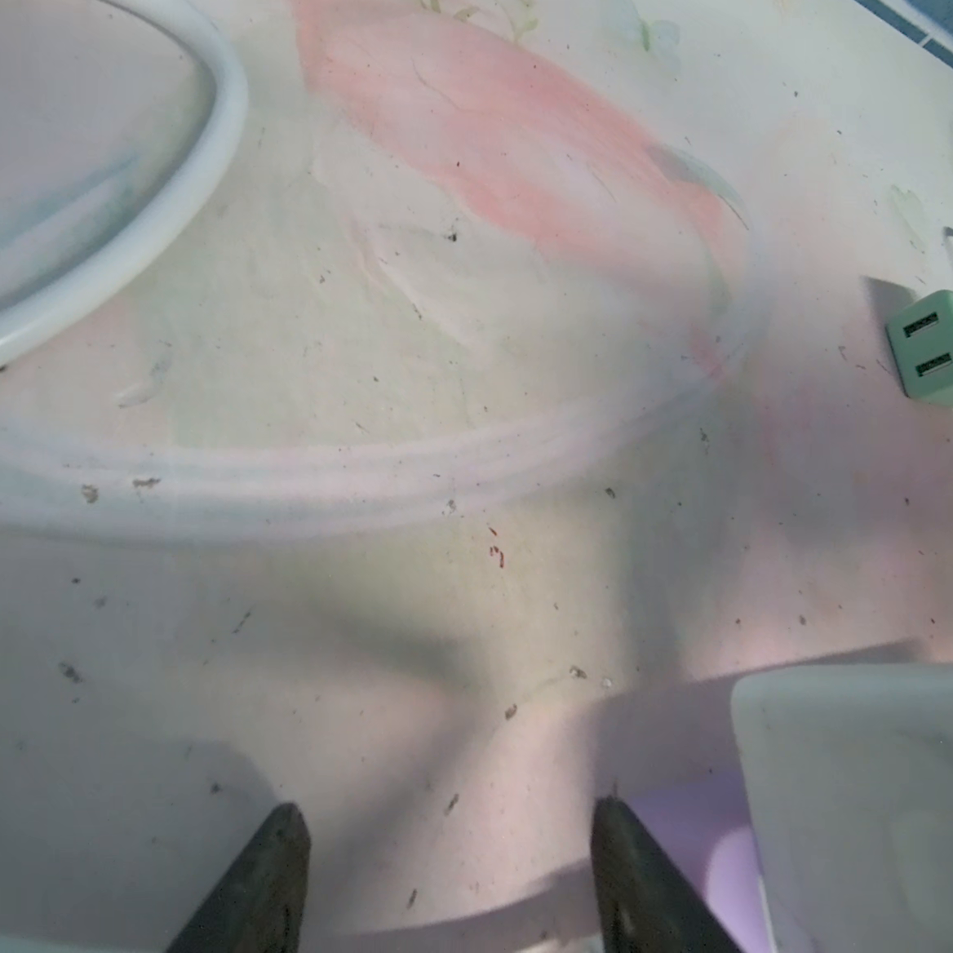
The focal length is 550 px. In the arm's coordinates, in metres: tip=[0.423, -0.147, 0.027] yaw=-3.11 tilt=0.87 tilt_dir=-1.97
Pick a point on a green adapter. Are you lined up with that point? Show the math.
Green adapter: pixel (951, 339)
Going straight down, the gripper lands at: (415, 794)
Gap right in the picture ≈ 0.232 m
Gap up in the picture ≈ 0.148 m
Picture right, in the arm's axes = (cos(yaw), sin(yaw)) = (cos(-3.11), sin(-3.11)) = (-1.000, -0.032)
Picture up, in the arm's axes = (-sin(yaw), cos(yaw)) = (0.032, -1.000)
Move = gap right * picture right + gap up * picture up = 0.232 * (-1.000, -0.032) + 0.148 * (0.032, -1.000) = (-0.227, -0.155) m
Target = tip + move = (0.423, -0.147) + (-0.227, -0.155) = (0.196, -0.302) m
Distance to move = sqrt((-0.227)^2 + (-0.155)^2) = 0.275 m
Lined up (within 0.02 m)? 0.275 >= 0.02, so no
